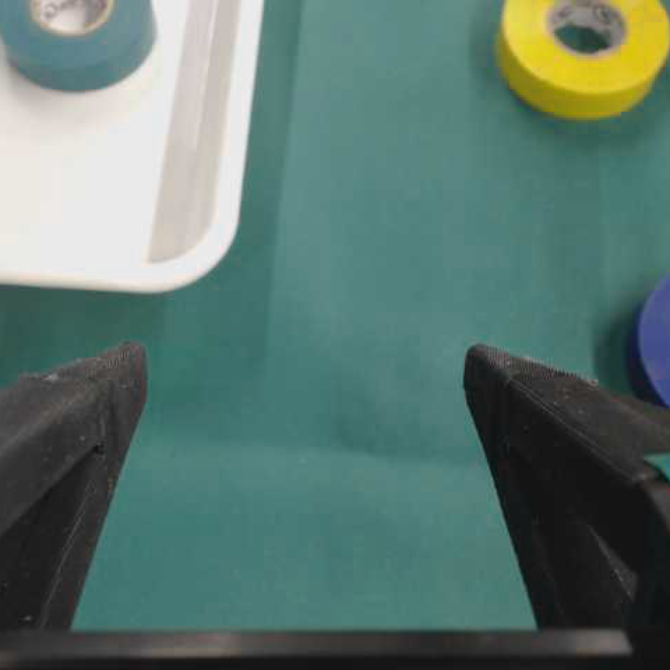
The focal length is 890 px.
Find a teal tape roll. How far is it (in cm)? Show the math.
Position in the image: (67, 45)
Opposite edges: (6, 45), (152, 45)
Apparent size = 152 - 6 = 146 px
Actual size ~ 6.4 cm
Depth = focal length * actual size / apparent size = 890 * 6.4 / 146 = 39.0 cm
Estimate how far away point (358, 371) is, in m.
0.35
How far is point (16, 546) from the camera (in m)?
0.13
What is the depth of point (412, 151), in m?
0.39
